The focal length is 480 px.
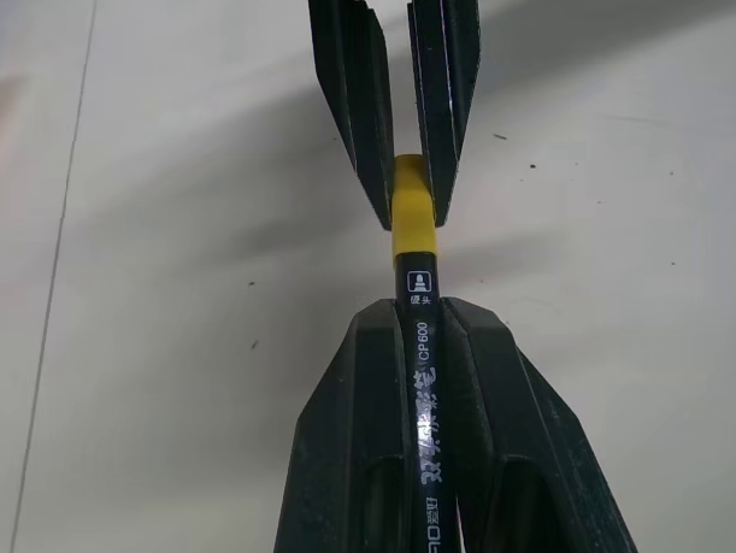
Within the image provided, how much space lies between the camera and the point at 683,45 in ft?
0.598

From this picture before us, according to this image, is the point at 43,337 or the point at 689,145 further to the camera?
the point at 43,337

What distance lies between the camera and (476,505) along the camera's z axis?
2.55 inches

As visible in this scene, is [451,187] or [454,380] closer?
[454,380]

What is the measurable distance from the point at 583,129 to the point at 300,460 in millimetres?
169

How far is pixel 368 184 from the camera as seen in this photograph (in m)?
0.114

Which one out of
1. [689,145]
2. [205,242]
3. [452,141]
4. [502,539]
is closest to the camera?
[502,539]

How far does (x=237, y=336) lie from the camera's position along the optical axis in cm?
18.4

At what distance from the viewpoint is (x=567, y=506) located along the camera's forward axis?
0.055 m

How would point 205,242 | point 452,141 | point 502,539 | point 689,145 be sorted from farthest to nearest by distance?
point 205,242 > point 689,145 > point 452,141 > point 502,539

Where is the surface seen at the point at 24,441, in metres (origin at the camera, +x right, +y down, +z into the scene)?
(-0.142, 0.068, 0.196)

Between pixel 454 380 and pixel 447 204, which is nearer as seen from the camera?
pixel 454 380

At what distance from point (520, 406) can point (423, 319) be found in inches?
1.20

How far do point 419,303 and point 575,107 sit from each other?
0.135 metres

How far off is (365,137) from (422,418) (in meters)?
0.066

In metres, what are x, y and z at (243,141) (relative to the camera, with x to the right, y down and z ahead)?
(-0.060, -0.065, 0.230)

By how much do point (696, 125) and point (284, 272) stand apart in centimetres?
16.2

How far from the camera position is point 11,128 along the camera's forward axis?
0.985 ft

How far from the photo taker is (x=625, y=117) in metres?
0.176

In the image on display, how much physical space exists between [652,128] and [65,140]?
0.302 m

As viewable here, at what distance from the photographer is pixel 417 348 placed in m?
0.087

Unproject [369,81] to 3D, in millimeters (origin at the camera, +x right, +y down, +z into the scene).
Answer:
(0, -45, 110)

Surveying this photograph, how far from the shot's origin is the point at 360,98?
0.110 m
